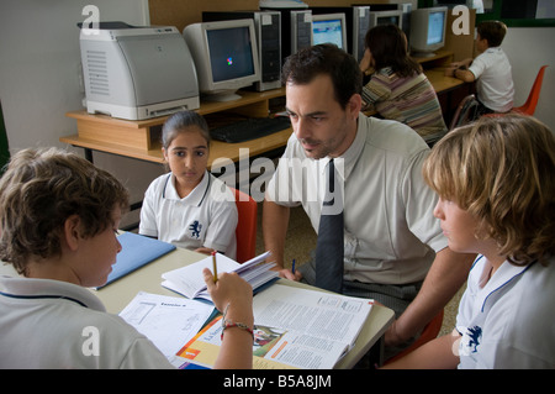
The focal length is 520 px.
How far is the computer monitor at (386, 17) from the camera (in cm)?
423.8
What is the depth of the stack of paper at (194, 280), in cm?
133.3
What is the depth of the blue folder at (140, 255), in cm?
151.5
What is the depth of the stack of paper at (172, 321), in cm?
119.7
